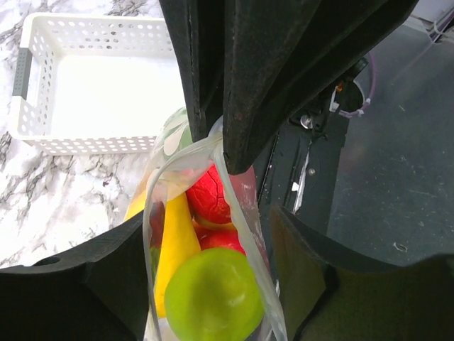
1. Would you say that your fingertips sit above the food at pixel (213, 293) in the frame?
Yes.
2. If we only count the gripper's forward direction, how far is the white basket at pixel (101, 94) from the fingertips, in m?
The white basket at pixel (101, 94): 0.333 m.
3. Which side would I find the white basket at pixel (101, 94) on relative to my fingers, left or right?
Easy: left.
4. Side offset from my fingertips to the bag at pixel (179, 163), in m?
0.013 m left to line up with the bag at pixel (179, 163).
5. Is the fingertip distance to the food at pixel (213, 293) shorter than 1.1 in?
No
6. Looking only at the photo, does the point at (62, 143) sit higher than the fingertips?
Yes.
